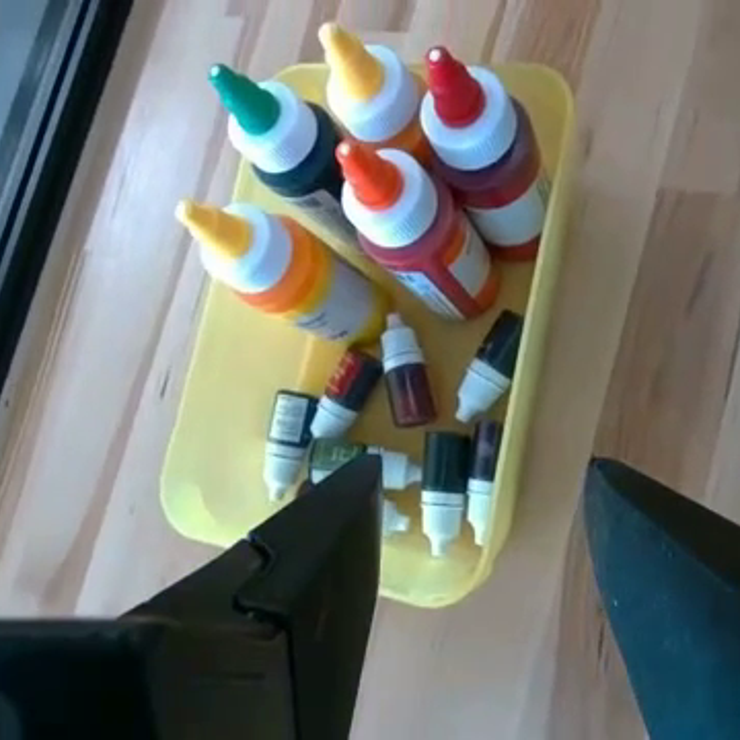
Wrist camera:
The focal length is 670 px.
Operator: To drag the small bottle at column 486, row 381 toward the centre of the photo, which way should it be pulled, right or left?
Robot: Left
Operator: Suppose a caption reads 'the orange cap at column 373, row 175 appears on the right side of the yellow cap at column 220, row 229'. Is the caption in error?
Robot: No
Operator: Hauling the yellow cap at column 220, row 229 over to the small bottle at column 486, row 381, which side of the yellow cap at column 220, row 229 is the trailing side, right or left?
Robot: Left
